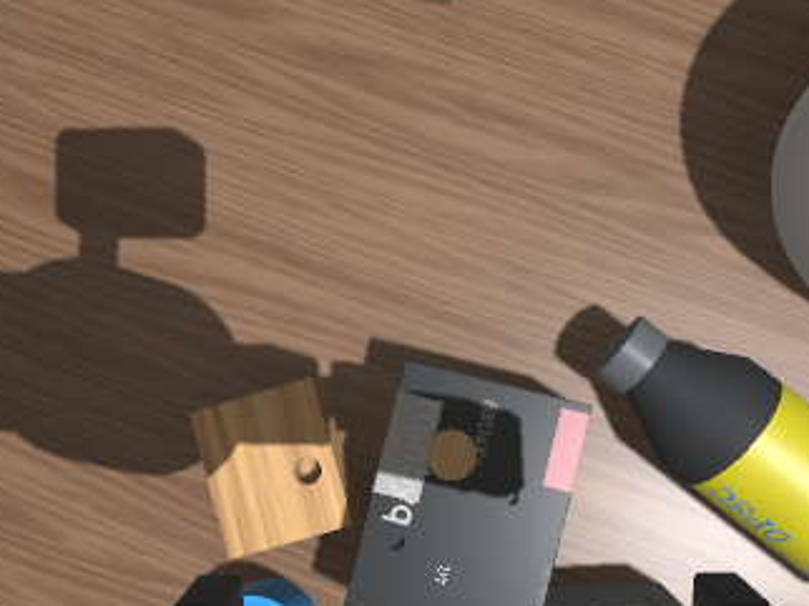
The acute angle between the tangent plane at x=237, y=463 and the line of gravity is 90°.
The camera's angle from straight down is 9°.
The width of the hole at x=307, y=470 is 1.2cm.
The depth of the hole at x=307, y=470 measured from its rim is 1.1cm.
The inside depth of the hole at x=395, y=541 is 0.4cm.
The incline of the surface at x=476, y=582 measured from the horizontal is 0°.
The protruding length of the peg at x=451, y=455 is 0.7cm.
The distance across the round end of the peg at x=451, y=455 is 1.8cm.
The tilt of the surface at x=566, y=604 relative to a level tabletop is 89°.
